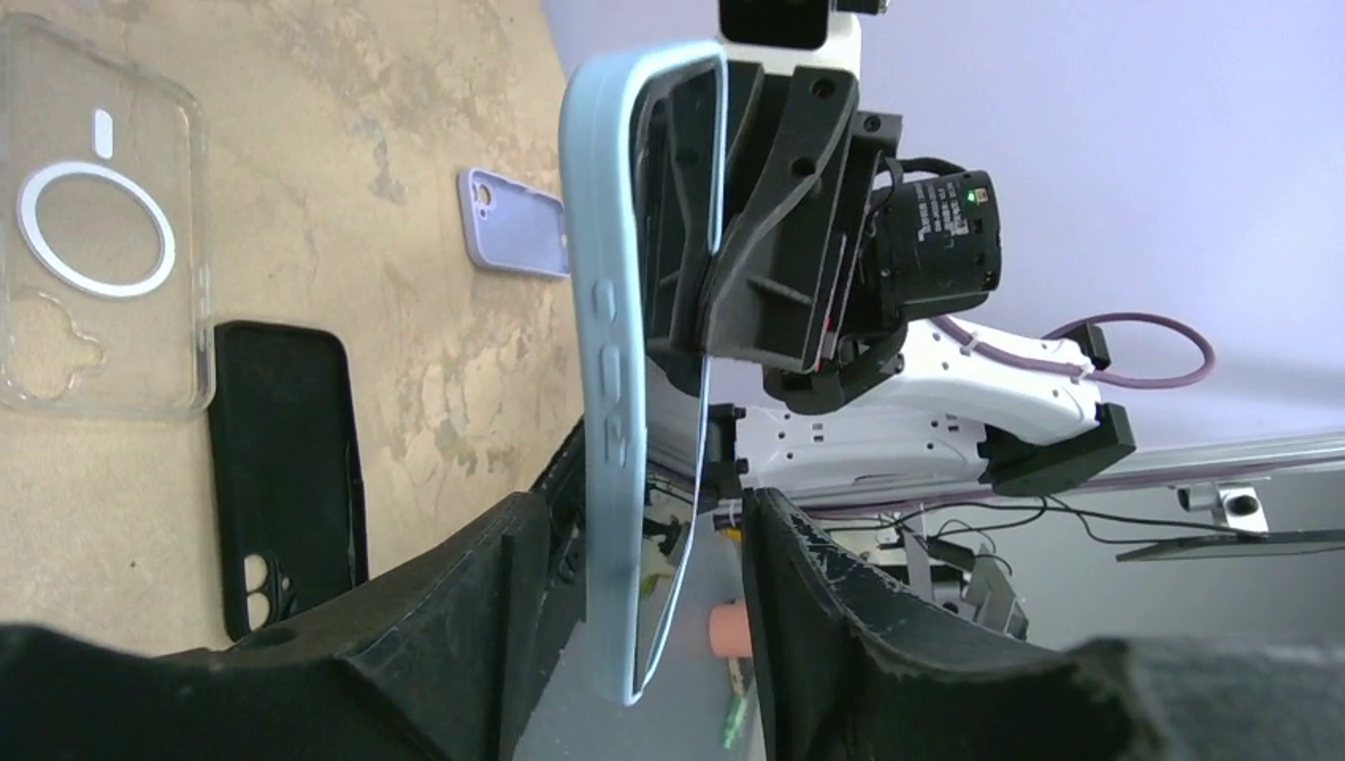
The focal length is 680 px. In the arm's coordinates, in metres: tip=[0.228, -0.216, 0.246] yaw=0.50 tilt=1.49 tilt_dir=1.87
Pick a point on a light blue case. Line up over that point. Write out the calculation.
Light blue case: pixel (609, 80)
Spot straight below the gripper: left of the picture
Error right in the picture ≈ -0.073 m, ignoring height (the point only appears right of the landing spot because of the viewpoint)
Error up in the picture ≈ 0.036 m
Picture right, in the arm's axes = (cos(yaw), sin(yaw)) = (cos(0.50), sin(0.50)) = (0.878, 0.479)
Picture up, in the arm's axes = (-sin(yaw), cos(yaw)) = (-0.479, 0.878)
Move = error right × picture right + error up × picture up = -0.073 × (0.878, 0.479) + 0.036 × (-0.479, 0.878) = (-0.081, -0.003) m
New position = tip + move = (0.228, -0.216) + (-0.081, -0.003) = (0.147, -0.219) m
Length of the move = √((-0.081)² + (-0.003)²) = 0.081 m
Already lined up (within 0.02 m)? 0.081 ≥ 0.02, so no
